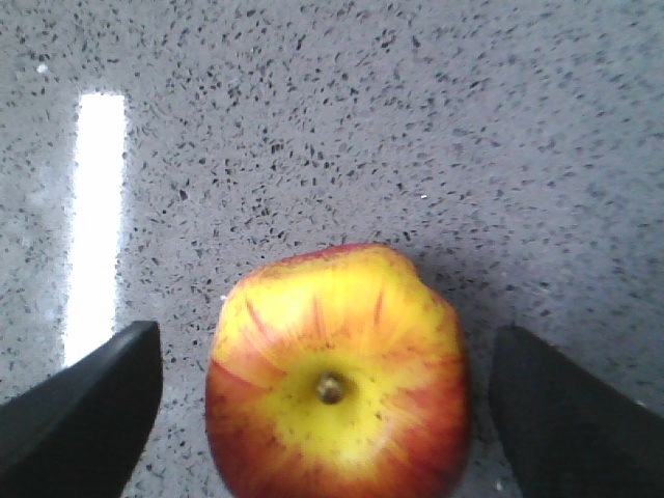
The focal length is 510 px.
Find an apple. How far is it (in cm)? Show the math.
Position in the image: (337, 386)
Endpoints: (208, 370), (467, 370)
Span in the image = 467 − 208 = 259 px
True span ≈ 5.6 cm
Depth = focal length × true span / span in the image = 510 × 5.6 / 259 = 11.0 cm
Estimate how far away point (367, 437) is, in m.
0.104
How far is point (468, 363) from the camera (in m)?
0.111
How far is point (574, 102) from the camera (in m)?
0.165
